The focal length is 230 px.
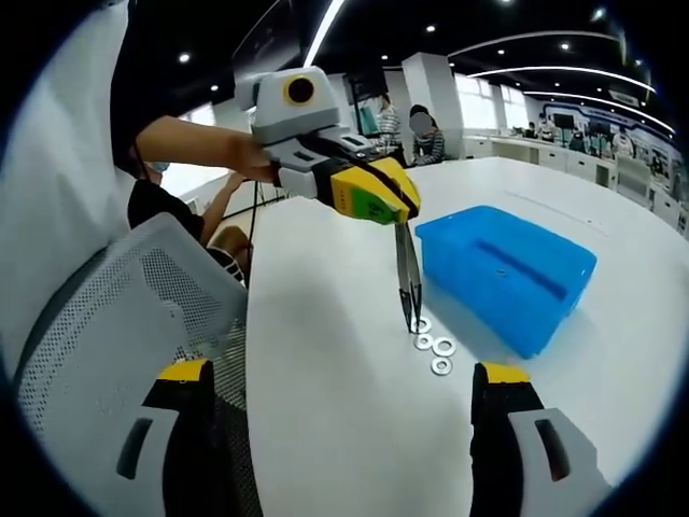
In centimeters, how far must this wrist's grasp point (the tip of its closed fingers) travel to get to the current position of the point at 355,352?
4.8

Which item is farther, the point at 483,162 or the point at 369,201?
the point at 483,162

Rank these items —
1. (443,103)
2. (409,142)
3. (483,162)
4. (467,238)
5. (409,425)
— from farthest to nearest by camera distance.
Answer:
(443,103), (409,142), (483,162), (467,238), (409,425)

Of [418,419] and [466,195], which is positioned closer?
[418,419]

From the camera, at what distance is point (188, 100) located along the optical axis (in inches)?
106.47

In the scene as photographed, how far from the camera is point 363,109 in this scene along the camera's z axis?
1.661 meters

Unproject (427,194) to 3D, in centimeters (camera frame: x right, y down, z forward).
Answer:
(19.2, -16.1, 49.0)

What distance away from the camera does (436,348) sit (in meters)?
0.157

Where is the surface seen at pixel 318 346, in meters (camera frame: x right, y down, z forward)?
(-0.024, 0.071, 0.185)

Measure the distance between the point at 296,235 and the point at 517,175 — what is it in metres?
0.729

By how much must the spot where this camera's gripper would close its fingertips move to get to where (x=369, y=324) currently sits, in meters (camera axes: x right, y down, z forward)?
(0.017, -0.007, 0.071)

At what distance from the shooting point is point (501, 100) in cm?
367.6

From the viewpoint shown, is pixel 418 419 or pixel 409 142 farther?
pixel 409 142

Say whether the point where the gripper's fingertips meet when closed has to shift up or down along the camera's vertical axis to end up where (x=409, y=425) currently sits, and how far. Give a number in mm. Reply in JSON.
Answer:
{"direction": "down", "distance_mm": 39}

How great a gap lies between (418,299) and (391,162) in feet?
0.328

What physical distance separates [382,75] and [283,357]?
201.0 centimetres

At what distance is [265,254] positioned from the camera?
37.6 cm

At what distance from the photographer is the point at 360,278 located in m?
0.261

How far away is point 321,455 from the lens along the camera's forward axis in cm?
10.3

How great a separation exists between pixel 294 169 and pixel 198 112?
5042mm

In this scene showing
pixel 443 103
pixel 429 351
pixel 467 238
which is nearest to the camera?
pixel 429 351

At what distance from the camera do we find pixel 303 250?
357 millimetres

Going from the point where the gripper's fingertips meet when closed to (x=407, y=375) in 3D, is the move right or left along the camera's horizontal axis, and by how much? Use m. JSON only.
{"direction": "right", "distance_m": 0.040}

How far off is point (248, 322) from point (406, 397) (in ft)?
0.590

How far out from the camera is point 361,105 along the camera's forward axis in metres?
1.660

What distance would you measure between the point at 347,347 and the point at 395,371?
0.046 m

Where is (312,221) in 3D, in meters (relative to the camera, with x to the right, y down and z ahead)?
(-0.070, -0.089, 0.474)
